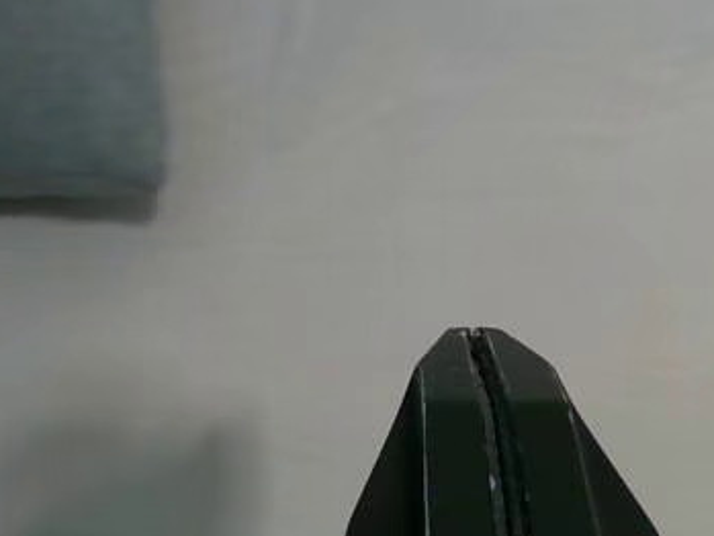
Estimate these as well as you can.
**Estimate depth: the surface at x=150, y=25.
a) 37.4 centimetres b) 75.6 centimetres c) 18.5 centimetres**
a

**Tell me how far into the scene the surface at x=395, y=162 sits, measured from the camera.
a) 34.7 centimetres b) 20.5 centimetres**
a

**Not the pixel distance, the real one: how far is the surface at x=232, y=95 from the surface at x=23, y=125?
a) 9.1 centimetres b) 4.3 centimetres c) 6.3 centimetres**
a

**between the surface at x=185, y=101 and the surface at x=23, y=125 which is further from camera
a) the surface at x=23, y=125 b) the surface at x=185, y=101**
b

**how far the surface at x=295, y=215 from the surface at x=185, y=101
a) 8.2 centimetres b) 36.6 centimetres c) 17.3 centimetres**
a

